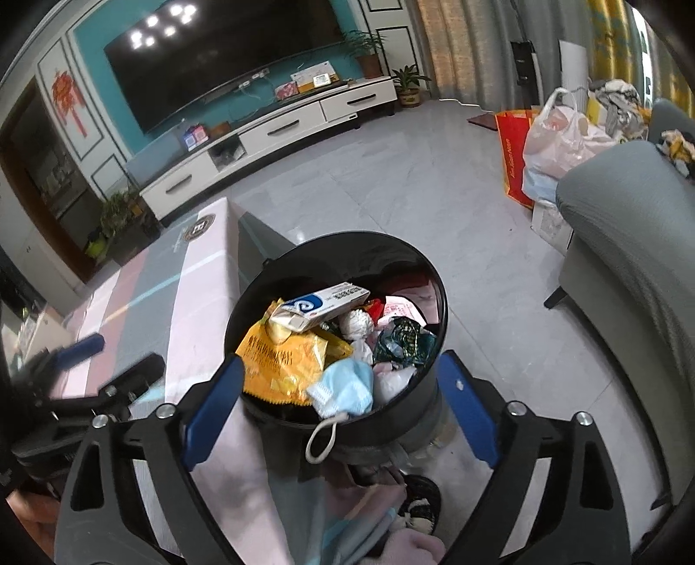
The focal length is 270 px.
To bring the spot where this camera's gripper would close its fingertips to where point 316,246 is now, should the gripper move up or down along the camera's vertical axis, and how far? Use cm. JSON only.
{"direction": "up", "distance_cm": 8.0}

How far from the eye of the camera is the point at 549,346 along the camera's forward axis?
0.51 m

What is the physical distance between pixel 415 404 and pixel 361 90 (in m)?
2.01

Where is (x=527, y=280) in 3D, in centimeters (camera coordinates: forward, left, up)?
(64.5, -53.4, 0.8)

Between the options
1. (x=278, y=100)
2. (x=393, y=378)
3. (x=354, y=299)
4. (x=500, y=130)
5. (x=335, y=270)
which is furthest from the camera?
(x=278, y=100)

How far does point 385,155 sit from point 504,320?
1.11 meters

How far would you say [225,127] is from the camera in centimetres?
146.5

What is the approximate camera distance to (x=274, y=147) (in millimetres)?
1650

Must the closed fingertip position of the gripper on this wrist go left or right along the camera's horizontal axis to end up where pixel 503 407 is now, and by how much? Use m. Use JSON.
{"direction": "right", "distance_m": 0.051}

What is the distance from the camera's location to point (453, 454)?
1.473 feet

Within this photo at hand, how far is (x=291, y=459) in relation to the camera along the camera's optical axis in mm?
234

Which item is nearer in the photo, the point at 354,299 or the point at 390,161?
the point at 354,299

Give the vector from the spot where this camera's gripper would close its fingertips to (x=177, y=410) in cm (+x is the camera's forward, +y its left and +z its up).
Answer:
(-6.3, 5.5, -0.5)

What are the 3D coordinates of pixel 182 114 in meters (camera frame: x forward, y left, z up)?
(1.423, 1.198, 1.248)

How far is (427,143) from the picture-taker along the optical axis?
1339 millimetres

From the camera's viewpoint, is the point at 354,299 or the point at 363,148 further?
the point at 363,148

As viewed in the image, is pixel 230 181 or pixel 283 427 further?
pixel 230 181

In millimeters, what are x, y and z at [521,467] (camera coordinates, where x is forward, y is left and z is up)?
(44, -45, -47)

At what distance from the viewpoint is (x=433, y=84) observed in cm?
183.2

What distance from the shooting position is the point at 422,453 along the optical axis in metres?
0.47

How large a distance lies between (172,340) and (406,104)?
2.33 metres

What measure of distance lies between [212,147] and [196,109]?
40.8 cm

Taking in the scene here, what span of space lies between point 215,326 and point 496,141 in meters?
1.61

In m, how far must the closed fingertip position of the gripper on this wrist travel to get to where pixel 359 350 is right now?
0.17

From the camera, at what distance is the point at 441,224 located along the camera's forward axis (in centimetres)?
89.0

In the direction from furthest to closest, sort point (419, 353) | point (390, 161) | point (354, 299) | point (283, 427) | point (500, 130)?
point (390, 161) → point (500, 130) → point (354, 299) → point (419, 353) → point (283, 427)

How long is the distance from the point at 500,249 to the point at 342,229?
587 millimetres
